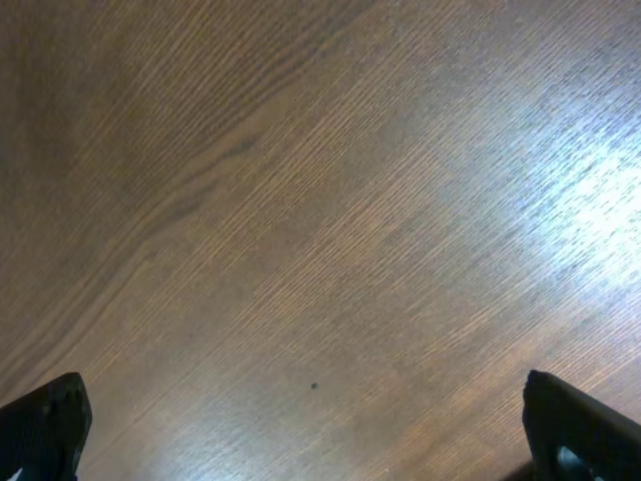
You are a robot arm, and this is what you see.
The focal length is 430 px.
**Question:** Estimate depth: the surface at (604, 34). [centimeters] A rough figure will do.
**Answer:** About 24cm.

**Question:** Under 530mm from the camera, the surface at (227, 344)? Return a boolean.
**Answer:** True

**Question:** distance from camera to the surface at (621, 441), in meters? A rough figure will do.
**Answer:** About 0.07m.

